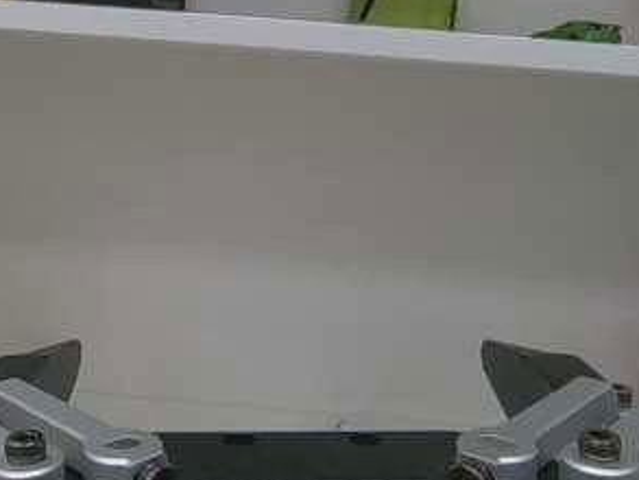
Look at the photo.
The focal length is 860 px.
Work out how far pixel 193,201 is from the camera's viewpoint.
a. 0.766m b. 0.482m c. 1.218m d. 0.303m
a
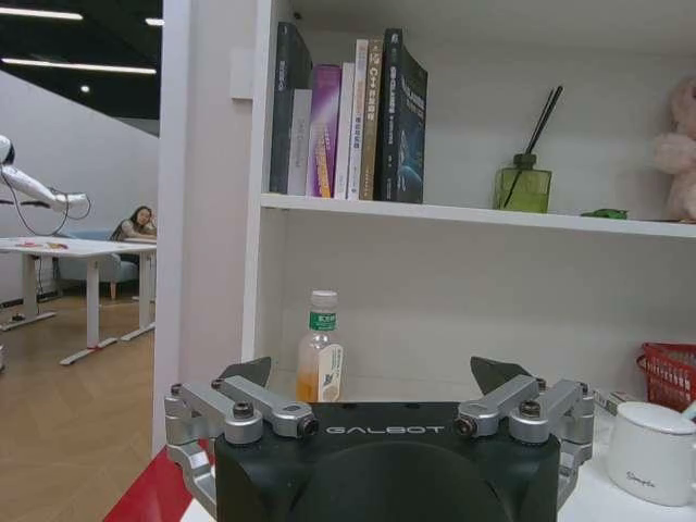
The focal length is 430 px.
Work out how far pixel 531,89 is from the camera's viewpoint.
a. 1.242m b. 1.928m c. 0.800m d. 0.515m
c
